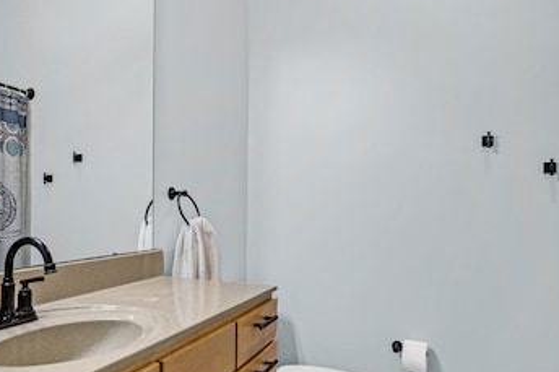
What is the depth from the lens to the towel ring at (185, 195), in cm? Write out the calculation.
Edges: (168, 187), (190, 224)
True size parallel to the image plane ≈ 17.9 cm
Size in pixels = √((190 − 168)² + (224 − 187)²) = 43 px
Focal length ≈ 480 px
Depth = focal length × true size / size in pixels = 480 × 17.9 / 43 = 199.8 cm
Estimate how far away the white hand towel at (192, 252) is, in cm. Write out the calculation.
Edges: (196, 216), (196, 279)
True size parallel to the image plane ≈ 25.1 cm
Size in pixels = 279 − 216 = 63 px
Depth = focal length × true size / size in pixels = 480 × 25.1 / 63 = 191.2 cm
